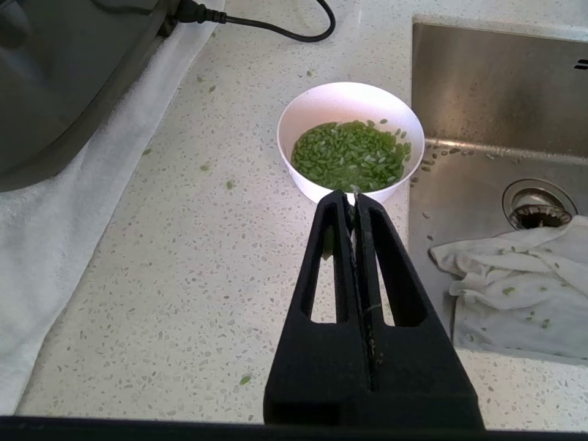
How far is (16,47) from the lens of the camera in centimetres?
22.8

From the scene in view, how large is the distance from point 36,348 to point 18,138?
0.542ft

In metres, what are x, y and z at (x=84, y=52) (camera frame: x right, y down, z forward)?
(-0.149, -0.120, 0.288)

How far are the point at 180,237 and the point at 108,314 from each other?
0.275 ft

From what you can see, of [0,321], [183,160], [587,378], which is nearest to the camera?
[587,378]

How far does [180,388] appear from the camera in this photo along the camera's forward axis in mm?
291

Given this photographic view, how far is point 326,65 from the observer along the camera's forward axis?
0.447 meters

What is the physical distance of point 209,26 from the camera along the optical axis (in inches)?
18.76

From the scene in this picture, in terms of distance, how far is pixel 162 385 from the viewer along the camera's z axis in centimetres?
29.4

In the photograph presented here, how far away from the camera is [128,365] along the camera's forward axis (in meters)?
0.303

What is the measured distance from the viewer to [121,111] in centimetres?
41.3

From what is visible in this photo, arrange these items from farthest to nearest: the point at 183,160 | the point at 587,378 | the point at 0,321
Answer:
the point at 183,160
the point at 0,321
the point at 587,378

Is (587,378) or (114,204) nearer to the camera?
(587,378)

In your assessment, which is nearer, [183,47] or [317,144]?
[317,144]

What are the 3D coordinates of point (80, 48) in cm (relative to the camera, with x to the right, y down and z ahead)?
(-14.9, -12.0, 28.2)

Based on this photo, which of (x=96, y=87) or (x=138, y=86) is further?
(x=138, y=86)

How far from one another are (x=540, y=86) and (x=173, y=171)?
48.8 centimetres

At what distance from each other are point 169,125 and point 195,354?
237 millimetres

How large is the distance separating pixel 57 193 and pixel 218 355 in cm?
21.2

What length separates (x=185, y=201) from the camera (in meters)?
0.372

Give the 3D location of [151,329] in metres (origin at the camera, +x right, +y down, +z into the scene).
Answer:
(-0.112, 0.086, 0.315)

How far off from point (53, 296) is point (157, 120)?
196 millimetres

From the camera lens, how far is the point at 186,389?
29.1 centimetres
